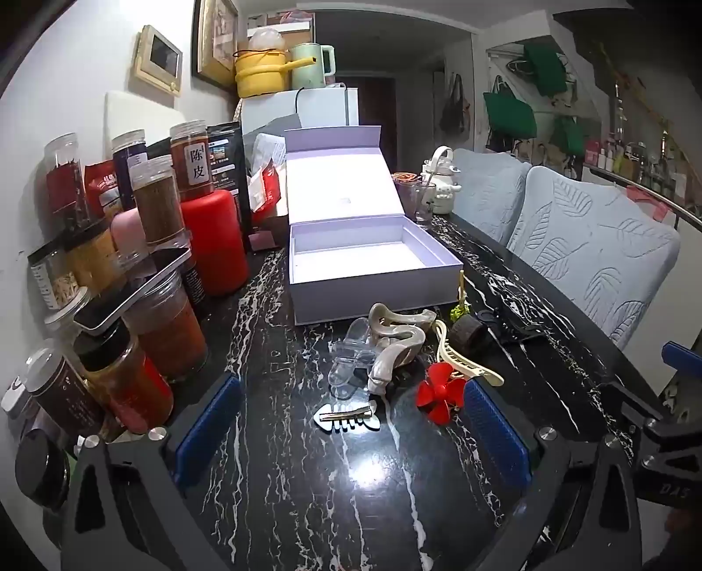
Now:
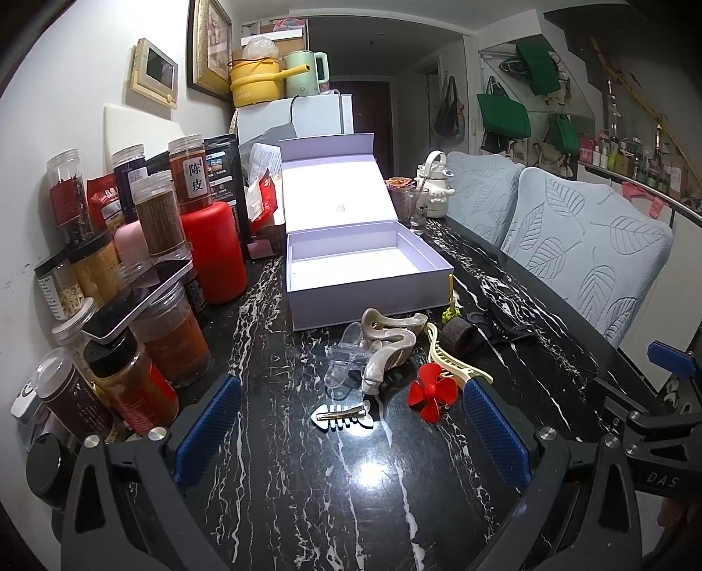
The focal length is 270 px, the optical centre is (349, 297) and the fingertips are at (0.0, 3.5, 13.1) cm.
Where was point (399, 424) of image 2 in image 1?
[406, 425]
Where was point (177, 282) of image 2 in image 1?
[174, 271]
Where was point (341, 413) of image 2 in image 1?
[346, 413]
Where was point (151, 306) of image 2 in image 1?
[146, 296]
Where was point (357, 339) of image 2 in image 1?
[363, 335]
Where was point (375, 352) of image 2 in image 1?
[383, 350]
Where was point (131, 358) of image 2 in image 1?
[124, 350]
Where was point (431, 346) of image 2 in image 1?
[440, 345]
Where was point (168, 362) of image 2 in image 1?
[163, 355]
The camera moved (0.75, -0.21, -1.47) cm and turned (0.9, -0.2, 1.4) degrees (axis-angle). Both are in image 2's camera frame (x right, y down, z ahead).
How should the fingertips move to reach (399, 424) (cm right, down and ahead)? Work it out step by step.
Match in image 1: (406, 425)
Lens distortion: too large to triangulate
Estimated depth ≈ 22.0 cm
Right of the camera ≈ 4.4 cm
Down from the camera ≈ 11.4 cm
From the fingertips = (right, down, depth) - fingertips = (4.4, 11.4, 22.0) - (0.0, 3.5, 13.1) = (4.4, 7.9, 8.9) cm
Is that point where the fingertips would close? no
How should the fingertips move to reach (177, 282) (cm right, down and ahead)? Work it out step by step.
Match in image 1: (174, 271)
Lens distortion: too large to triangulate
Estimated depth ≈ 24.2 cm
Right of the camera ≈ -18.1 cm
Down from the camera ≈ -1.6 cm
From the fingertips = (right, down, depth) - fingertips = (-18.1, -1.6, 24.2) - (0.0, 3.5, 13.1) = (-18.1, -5.1, 11.1) cm
Is that point where the fingertips would close? no
